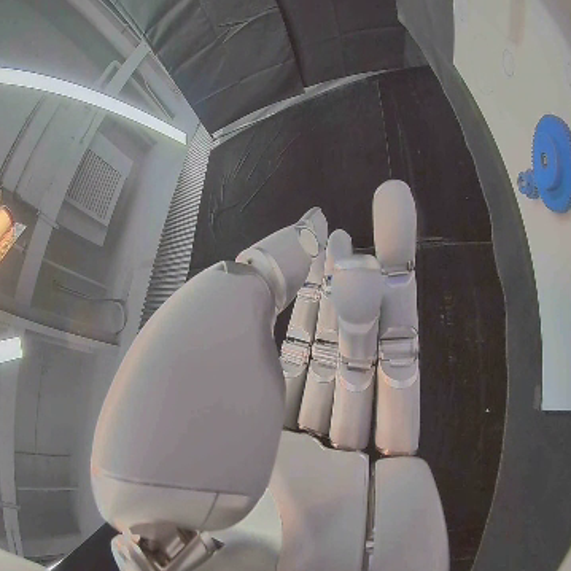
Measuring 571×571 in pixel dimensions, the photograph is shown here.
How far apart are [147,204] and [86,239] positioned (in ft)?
1.95

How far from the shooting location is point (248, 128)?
1.17m

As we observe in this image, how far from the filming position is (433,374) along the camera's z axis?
0.57m

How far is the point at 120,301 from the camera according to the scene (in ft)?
4.63

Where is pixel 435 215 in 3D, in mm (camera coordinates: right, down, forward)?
(539, -204, 670)

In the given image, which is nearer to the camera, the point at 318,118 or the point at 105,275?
the point at 318,118

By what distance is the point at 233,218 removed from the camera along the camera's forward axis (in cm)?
102.8

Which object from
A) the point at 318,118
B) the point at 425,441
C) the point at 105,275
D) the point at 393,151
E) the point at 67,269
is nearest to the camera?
the point at 425,441

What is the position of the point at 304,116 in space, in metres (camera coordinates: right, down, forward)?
(0.117, -0.700, 1.007)

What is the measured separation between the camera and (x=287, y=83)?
3.264 ft

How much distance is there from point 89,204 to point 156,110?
119.4 centimetres

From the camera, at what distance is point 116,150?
1.45 metres

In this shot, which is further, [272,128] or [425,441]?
[272,128]

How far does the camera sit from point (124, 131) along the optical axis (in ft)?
4.93

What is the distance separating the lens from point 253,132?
1.14 metres

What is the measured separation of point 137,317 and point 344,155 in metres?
1.50

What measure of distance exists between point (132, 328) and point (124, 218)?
919 mm
